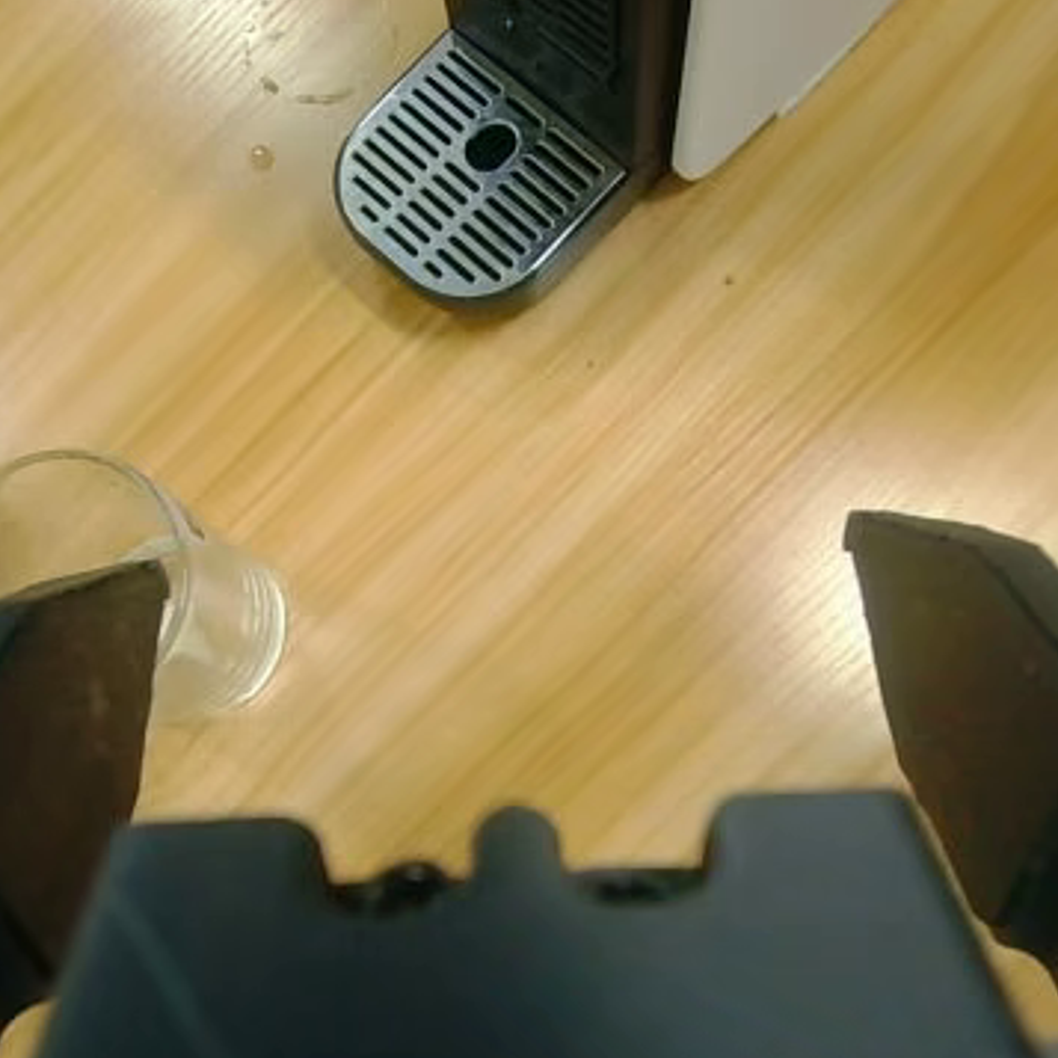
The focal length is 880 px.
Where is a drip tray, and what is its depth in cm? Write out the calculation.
Position in the image: (472, 185)
Edges: (375, 108), (565, 265)
Size in pixels = sqrt((565 - 375)**2 + (265 - 108)**2) = 246 px
Actual size ~ 8.6 cm
Distance from the camera = focal length * actual size / size in pixels = 880 * 8.6 / 246 = 30.8 cm
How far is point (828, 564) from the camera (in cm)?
29.1
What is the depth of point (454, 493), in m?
0.307
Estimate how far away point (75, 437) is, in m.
0.321
